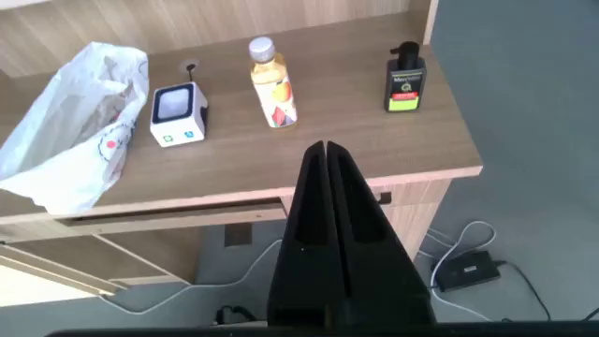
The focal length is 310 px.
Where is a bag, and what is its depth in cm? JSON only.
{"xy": [80, 117], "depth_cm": 64.0}
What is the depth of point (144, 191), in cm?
58.7
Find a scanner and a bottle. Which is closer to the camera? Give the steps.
Scanner: at (177, 115), depth ≈ 60.6 cm
Bottle: at (271, 82), depth ≈ 51.6 cm
Depths: 51.6 < 60.6
Closer: bottle
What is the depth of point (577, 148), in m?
1.31
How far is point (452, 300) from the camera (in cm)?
104.1
